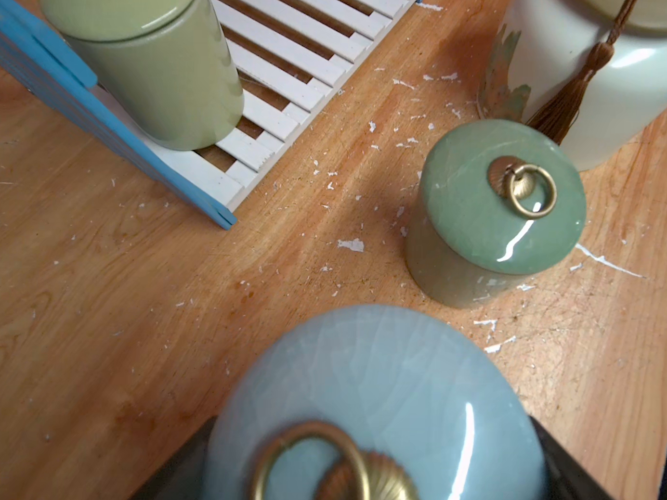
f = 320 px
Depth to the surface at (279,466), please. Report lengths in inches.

2.5

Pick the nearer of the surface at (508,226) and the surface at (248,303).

surface at (508,226)

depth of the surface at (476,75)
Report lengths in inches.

11.1

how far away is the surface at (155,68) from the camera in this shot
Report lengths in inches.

7.4

